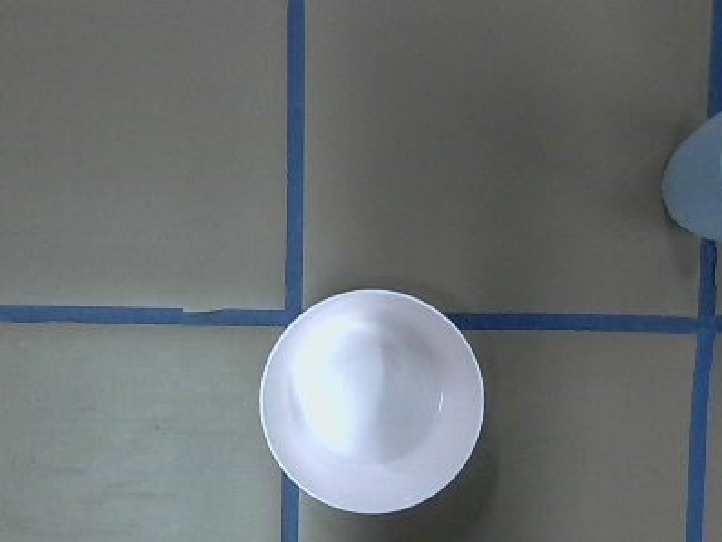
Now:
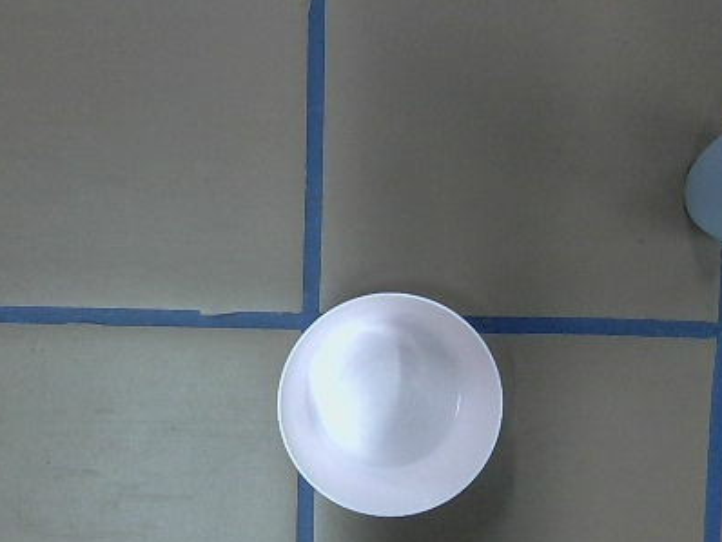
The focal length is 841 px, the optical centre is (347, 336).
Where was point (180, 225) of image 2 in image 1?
[163, 224]
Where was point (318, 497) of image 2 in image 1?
[303, 495]
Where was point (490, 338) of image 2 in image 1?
[472, 334]
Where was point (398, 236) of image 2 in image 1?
[380, 233]
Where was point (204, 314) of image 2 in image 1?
[187, 312]
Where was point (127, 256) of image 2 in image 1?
[110, 255]
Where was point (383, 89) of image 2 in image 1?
[365, 87]
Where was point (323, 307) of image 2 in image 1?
[306, 304]
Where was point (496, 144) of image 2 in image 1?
[477, 141]
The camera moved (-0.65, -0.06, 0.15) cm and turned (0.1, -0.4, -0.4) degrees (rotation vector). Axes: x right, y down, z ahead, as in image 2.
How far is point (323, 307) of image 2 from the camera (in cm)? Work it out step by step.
Match in image 1: (306, 304)
Lens distortion: small
Corrected for the turn = (306, 304) rotated by (-0.1, 0.4, 0.4) degrees = (312, 305)
Disparity in x = 312 - 323 = -11 px
Pixels from centre = 312 - 347 = -35 px
Depth = (focal length * move right - pixels from centre * move ahead) / disparity = (841 * (-0.65) - (-35) * 0.15) / (-11) = (-546.65 - (-5.25)) / (-11) = -541.4 / (-11) = 49.2 cm
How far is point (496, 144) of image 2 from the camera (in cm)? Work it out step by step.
Match in image 1: (477, 141)
Lens distortion: small
Corrected for the turn = (477, 141) rotated by (-0.1, 0.4, 0.4) degrees = (484, 143)
Disparity in x = 484 - 496 = -12 px
Pixels from centre = 484 - 347 = 137 px
Depth = (focal length * move right - pixels from centre * move ahead) / disparity = (841 * (-0.65) - 137 * 0.15) / (-12) = (-546.65 - 20.55) / (-12) = -567.2 / (-12) = 47.3 cm
